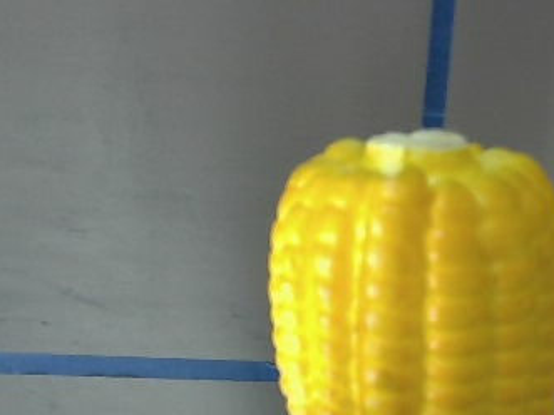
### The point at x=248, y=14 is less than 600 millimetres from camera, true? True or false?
true

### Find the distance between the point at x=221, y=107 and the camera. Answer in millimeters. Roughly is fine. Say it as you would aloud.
three hundred twenty-nine millimetres

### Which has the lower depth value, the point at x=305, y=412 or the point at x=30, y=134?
the point at x=305, y=412

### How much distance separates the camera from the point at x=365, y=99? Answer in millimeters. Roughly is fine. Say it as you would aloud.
three hundred twenty-six millimetres

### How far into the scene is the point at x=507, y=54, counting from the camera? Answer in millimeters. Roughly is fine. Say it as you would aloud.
three hundred twenty-one millimetres

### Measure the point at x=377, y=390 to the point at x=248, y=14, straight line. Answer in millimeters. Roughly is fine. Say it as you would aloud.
two hundred thirty millimetres

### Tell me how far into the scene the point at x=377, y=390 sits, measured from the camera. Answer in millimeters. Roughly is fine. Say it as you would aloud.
one hundred eighteen millimetres

